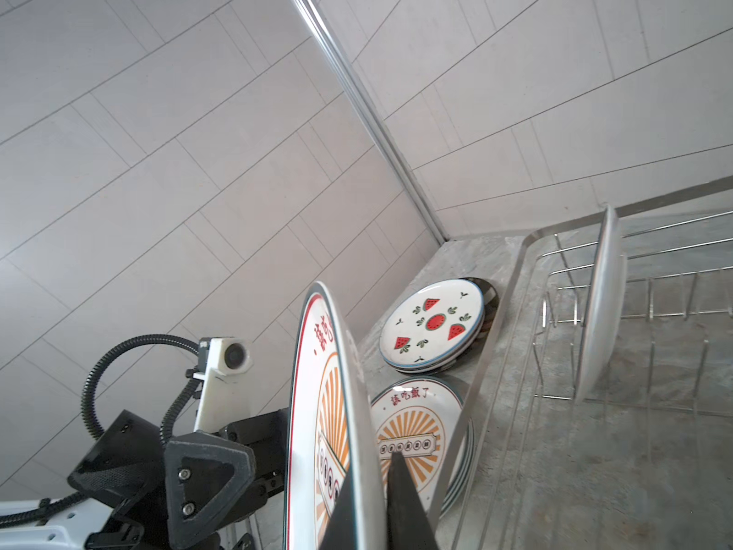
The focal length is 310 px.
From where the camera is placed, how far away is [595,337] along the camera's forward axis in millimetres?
233

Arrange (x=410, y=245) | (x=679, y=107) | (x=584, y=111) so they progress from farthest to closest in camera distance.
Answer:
(x=410, y=245)
(x=584, y=111)
(x=679, y=107)

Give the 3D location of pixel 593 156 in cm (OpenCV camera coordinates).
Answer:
(36.3, -17.4, 50.0)

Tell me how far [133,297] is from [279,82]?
52.0 cm

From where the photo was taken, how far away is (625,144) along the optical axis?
0.46 metres

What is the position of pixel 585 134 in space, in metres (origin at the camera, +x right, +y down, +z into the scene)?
(0.341, -0.202, 0.490)

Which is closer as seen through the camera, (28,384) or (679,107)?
(679,107)

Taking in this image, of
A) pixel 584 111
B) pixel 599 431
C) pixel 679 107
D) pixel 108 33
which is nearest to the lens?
pixel 599 431

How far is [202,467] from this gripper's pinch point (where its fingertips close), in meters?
0.18

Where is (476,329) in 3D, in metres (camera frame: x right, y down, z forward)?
(0.172, 0.082, 0.473)

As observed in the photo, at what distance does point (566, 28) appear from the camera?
432mm

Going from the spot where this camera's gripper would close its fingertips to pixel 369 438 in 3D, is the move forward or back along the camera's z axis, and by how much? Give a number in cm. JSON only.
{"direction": "back", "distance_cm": 1.9}

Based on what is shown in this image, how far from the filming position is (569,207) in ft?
1.91

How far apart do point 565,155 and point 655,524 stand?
0.49 m

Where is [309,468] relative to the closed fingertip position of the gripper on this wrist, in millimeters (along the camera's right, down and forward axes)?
(-35, 53, 90)

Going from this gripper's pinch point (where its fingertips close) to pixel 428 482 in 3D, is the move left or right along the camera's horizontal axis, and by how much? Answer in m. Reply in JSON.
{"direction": "right", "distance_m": 0.076}

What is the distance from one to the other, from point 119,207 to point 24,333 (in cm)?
25.5

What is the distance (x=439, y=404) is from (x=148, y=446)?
13.06 inches

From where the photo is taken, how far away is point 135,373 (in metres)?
0.60

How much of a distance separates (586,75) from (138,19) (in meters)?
0.77

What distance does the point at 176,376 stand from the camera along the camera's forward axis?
2.063ft

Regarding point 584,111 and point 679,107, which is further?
point 584,111

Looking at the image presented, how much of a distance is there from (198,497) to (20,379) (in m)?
0.59

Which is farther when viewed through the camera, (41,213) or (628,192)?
(41,213)

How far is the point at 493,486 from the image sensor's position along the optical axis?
12.43 inches

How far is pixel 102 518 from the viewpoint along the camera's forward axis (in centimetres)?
28.3

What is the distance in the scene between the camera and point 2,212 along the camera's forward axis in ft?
1.73
